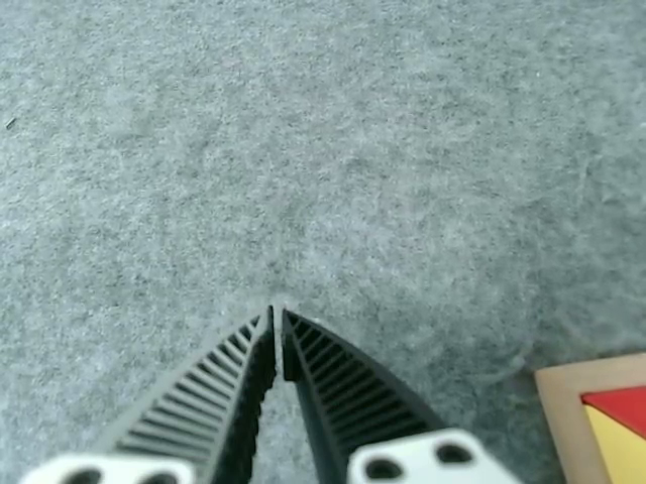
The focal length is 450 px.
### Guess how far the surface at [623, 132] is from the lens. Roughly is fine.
17 cm

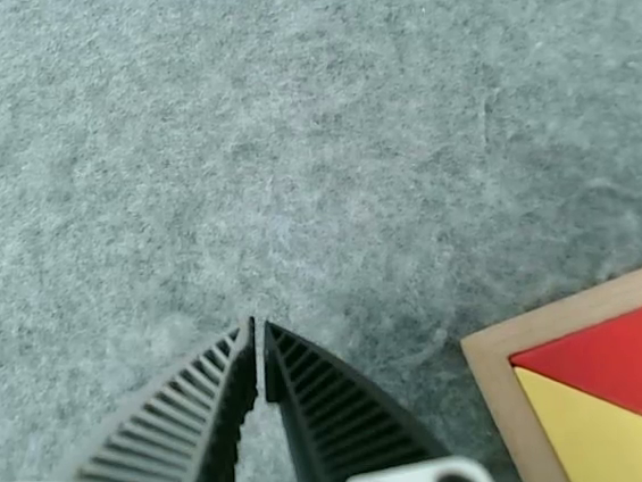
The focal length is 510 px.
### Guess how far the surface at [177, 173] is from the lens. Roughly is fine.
20 cm

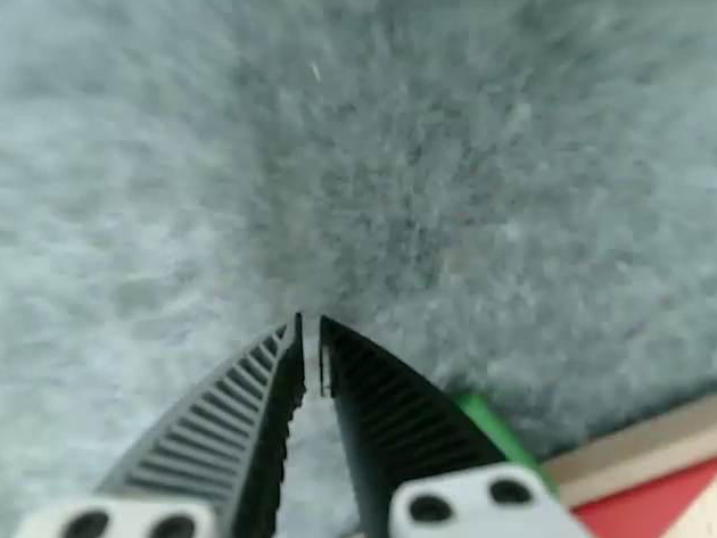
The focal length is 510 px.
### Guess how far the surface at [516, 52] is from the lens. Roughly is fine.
9 cm

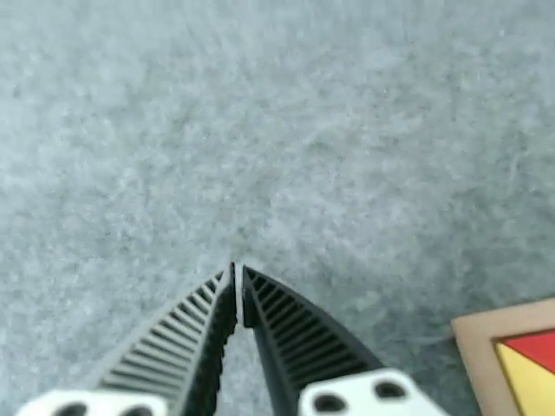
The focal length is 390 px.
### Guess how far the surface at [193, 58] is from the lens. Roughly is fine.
24 cm

